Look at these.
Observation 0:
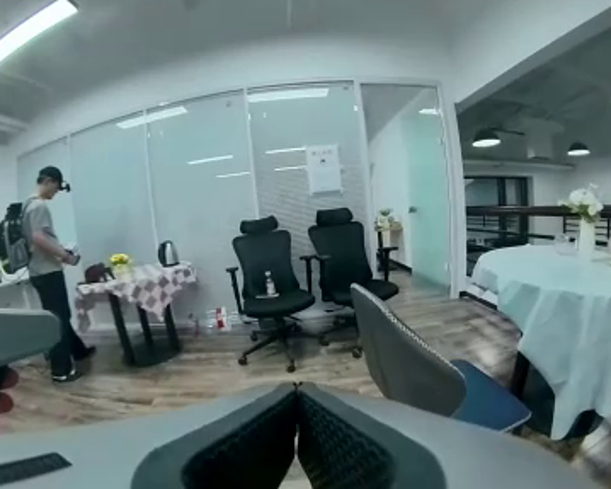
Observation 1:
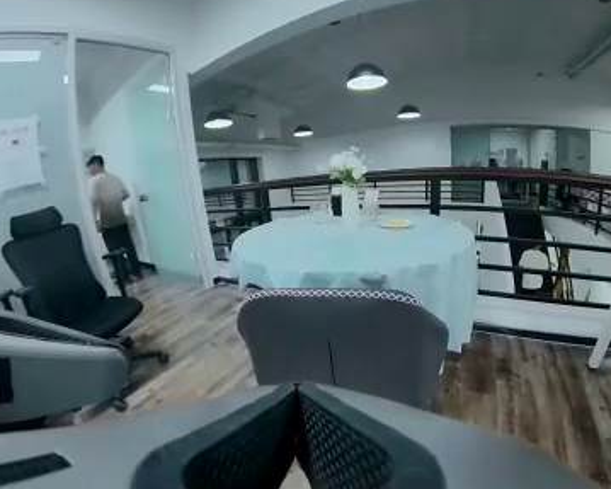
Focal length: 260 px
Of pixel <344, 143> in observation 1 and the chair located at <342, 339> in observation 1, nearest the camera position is the chair located at <342, 339> in observation 1.
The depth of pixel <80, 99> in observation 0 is 2.24 m.
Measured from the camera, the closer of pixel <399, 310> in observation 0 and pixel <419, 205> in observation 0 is pixel <399, 310> in observation 0.
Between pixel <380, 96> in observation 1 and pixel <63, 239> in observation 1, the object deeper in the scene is pixel <380, 96> in observation 1.
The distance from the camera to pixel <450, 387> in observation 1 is 1.07 m.
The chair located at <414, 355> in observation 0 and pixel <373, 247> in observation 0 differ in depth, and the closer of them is the chair located at <414, 355> in observation 0.
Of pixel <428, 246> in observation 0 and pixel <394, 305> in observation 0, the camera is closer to pixel <394, 305> in observation 0.
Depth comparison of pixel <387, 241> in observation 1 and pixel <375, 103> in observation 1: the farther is pixel <375, 103> in observation 1.
